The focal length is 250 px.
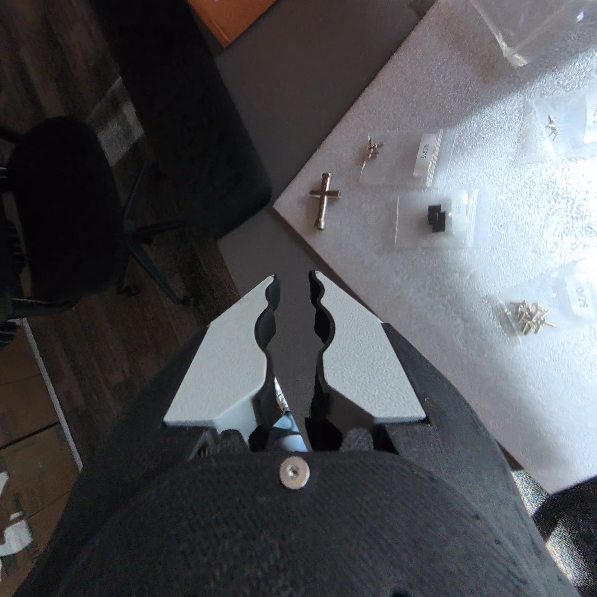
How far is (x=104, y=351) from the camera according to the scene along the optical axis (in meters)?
1.456

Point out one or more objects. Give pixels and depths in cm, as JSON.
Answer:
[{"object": "dark chair", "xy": [64, 200], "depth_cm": 75.0}, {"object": "white foam sheet", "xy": [452, 226], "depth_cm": 19.0}, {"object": "labelled bag", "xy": [428, 158], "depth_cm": 19.2}, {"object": "small metal cross-shaped wrench", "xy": [324, 200], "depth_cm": 21.6}, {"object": "grey tabletop", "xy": [290, 80], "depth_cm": 22.7}]

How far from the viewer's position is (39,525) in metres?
1.404

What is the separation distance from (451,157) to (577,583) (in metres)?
0.445

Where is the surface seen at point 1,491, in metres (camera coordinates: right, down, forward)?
(-1.600, 1.039, 1.347)

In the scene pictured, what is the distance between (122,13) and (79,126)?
644mm

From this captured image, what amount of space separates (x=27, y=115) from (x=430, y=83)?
2.394m

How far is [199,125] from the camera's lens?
247 millimetres

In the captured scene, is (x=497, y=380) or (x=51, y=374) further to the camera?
(x=51, y=374)

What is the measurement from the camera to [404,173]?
199mm

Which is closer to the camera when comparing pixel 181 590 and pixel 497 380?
pixel 181 590

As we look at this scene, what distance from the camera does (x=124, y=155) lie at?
1.271 m

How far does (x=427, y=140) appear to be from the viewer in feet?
0.629

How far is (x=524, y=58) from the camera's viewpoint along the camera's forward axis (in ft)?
0.550

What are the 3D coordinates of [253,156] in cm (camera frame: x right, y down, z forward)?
(-4.1, -13.1, 23.2)

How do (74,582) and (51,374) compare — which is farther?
(51,374)

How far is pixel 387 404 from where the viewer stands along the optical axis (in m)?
0.067

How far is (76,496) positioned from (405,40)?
0.304 meters
